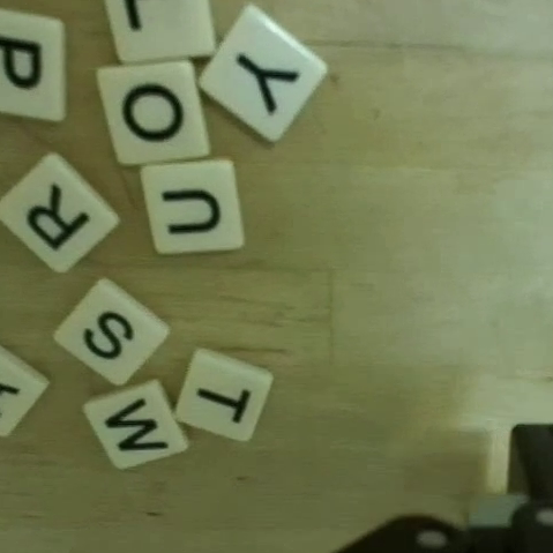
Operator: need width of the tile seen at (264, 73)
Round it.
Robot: 0.02 m
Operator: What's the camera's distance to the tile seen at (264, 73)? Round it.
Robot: 0.16 m
